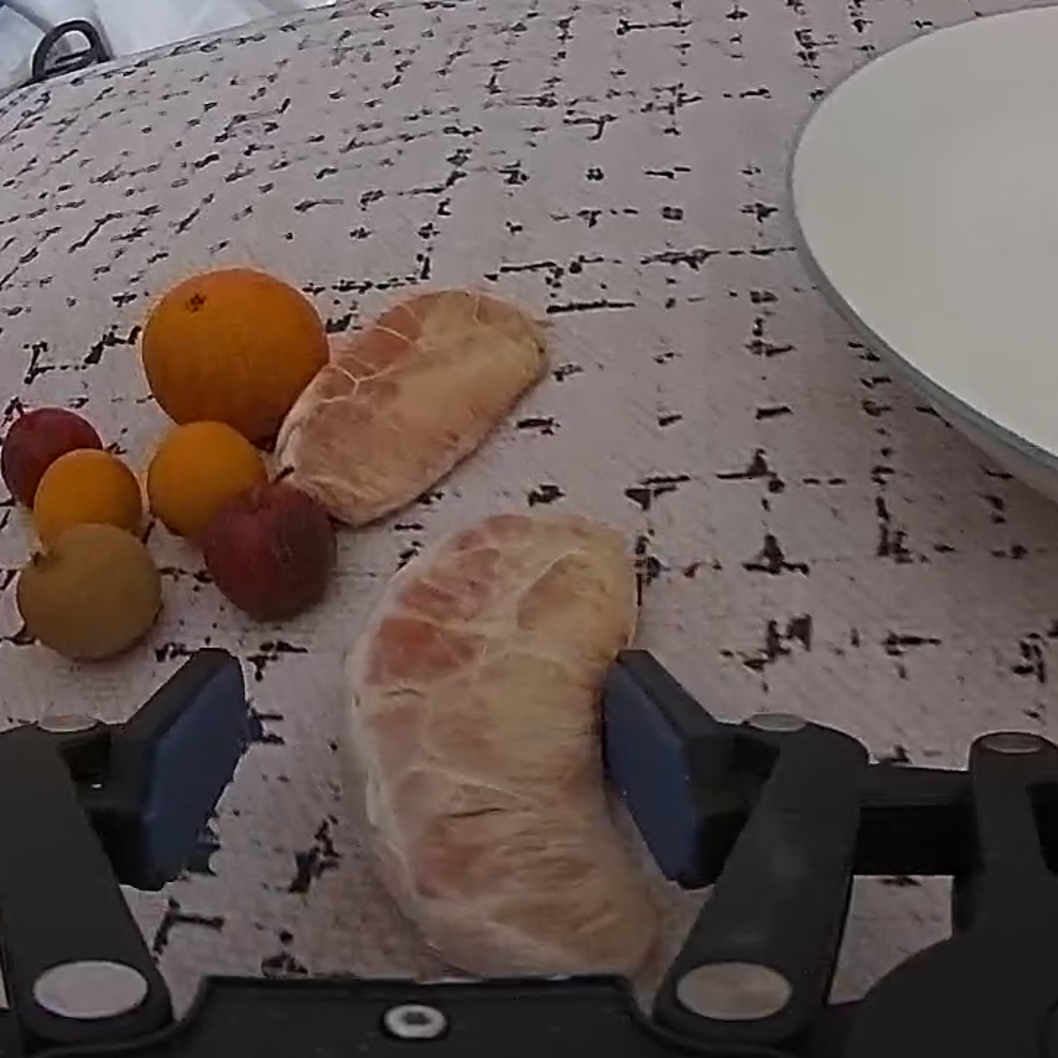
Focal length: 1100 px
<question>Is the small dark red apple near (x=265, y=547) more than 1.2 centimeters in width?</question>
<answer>yes</answer>
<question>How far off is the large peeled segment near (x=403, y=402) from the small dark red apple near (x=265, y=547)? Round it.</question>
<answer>4 centimeters</answer>
